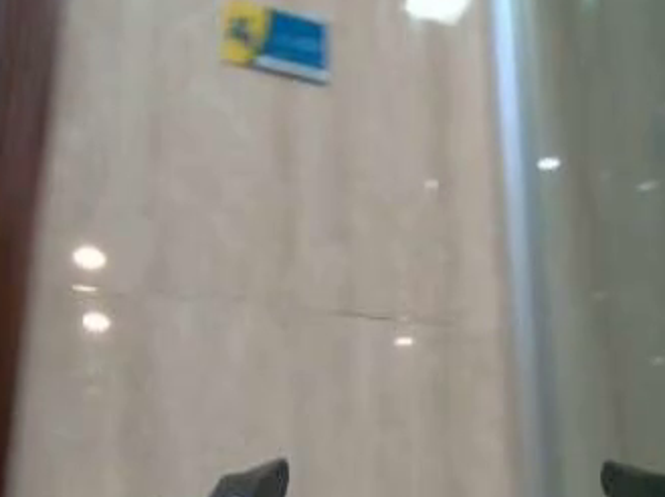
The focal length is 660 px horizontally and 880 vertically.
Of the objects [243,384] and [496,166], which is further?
[496,166]

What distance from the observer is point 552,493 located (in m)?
0.694

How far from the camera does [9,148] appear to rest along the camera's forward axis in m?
0.643

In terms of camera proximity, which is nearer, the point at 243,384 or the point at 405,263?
the point at 243,384

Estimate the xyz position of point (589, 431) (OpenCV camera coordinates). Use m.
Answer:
(0.270, 0.144, 0.660)

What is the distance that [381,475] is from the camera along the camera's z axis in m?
0.689

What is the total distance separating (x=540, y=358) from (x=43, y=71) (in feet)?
1.865

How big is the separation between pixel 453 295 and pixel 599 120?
0.739 feet

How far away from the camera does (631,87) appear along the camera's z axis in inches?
26.28

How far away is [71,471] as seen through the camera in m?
0.604

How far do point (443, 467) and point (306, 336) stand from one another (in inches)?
7.38

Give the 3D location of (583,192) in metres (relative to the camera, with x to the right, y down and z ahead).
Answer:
(0.285, -0.048, 0.717)

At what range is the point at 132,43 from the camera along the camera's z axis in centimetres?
72.2

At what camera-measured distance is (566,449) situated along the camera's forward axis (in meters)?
0.688

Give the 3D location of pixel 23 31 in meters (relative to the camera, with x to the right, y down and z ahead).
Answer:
(-0.295, -0.157, 0.676)

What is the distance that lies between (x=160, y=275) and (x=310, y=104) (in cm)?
22.9

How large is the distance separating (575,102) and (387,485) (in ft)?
1.298

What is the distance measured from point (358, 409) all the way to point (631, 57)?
407 mm

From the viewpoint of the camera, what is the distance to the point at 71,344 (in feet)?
2.068

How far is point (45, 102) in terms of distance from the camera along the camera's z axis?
0.665 metres
